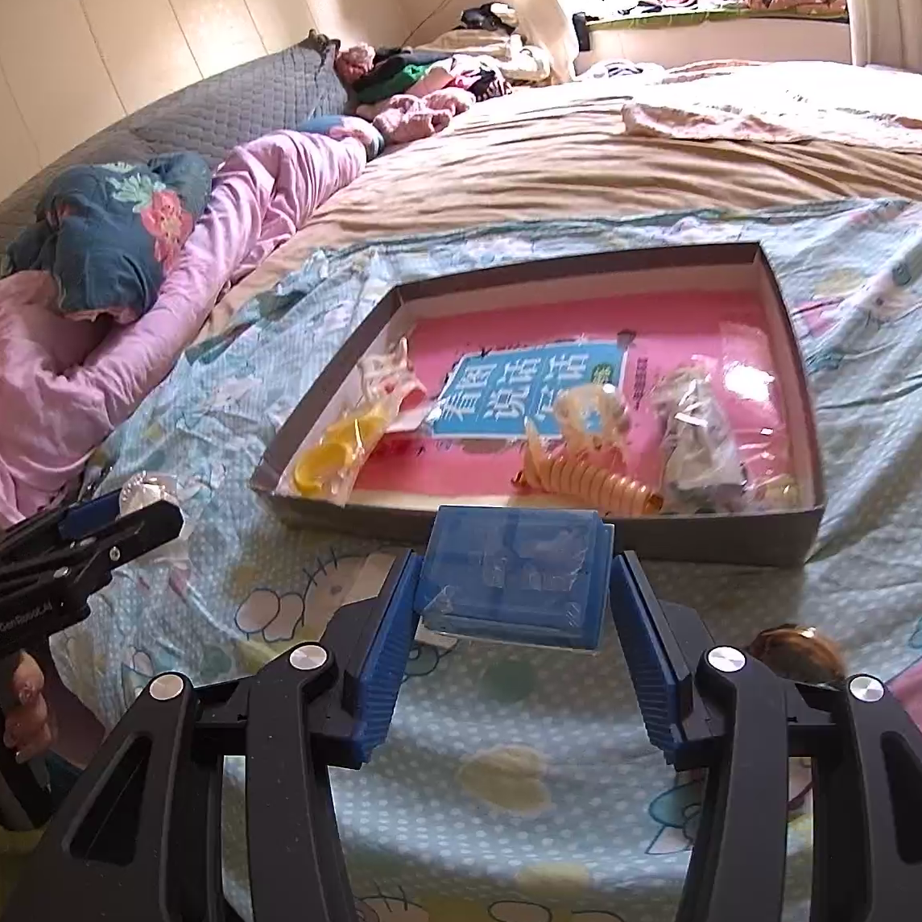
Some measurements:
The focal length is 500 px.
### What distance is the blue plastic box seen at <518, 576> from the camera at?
10.4 cm

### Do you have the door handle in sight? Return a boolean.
false

